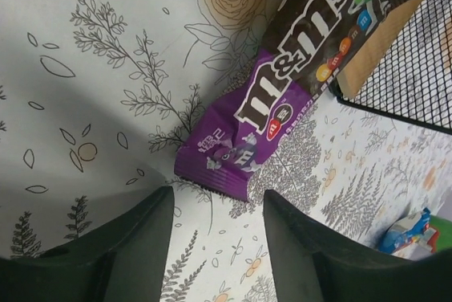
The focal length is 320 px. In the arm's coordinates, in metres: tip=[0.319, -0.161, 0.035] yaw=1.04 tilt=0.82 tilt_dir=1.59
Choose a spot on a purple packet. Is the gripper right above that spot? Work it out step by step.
Purple packet: pixel (333, 6)
Spot straight below the gripper: (208, 190)
Gap right in the picture ~ 0.052 m
Gap up in the picture ~ 0.081 m
Picture right, in the arm's axes = (cos(yaw), sin(yaw)) = (cos(1.04), sin(1.04)) = (0.506, 0.862)
Picture up, in the arm's axes = (-sin(yaw), cos(yaw)) = (-0.862, 0.506)
Move = gap right * picture right + gap up * picture up = 0.052 * (0.506, 0.862) + 0.081 * (-0.862, 0.506) = (-0.044, 0.086) m
Goal = tip + move = (0.319, -0.161) + (-0.044, 0.086) = (0.275, -0.075) m
Distance to move = sqrt((-0.044)**2 + 0.086**2) = 0.097 m
Lined up (within 0.02 m)? 0.097 >= 0.02, so no
